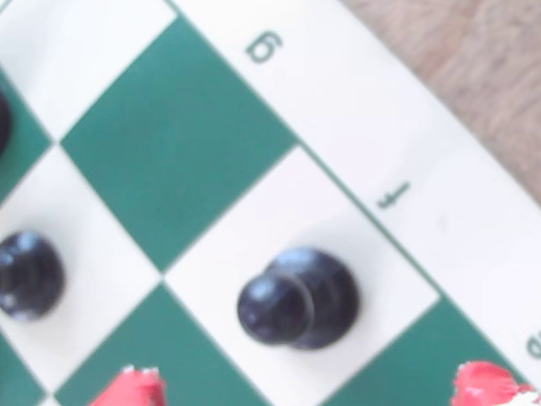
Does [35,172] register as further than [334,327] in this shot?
Yes

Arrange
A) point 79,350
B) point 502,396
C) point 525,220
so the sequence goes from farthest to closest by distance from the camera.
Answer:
point 79,350 → point 525,220 → point 502,396

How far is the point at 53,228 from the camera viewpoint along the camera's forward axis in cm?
15.4

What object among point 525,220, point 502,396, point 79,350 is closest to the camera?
point 502,396

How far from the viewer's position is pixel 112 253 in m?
0.15

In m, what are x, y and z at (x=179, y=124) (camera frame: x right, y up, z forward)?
(-0.018, 0.015, 0.148)

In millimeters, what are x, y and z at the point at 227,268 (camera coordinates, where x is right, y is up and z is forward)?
(-8, -12, 144)

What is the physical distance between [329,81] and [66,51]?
0.190 ft

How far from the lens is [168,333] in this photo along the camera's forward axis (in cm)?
14.6

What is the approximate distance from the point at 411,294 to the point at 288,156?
33mm

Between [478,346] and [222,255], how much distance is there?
4.9cm

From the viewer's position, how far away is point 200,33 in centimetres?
14.9

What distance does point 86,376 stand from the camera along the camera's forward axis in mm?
150

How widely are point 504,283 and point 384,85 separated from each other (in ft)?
0.14

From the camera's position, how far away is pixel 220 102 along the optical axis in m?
0.15

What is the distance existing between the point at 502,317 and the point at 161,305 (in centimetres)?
6.3

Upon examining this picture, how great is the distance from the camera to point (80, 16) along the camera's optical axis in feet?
0.51

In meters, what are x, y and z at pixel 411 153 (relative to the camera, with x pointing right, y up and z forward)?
(0.025, 0.009, 0.137)

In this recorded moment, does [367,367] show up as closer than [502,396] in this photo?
No

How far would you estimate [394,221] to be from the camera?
0.449 feet

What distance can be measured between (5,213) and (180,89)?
4.7cm

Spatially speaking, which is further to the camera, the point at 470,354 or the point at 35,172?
the point at 35,172

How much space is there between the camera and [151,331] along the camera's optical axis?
0.15 meters
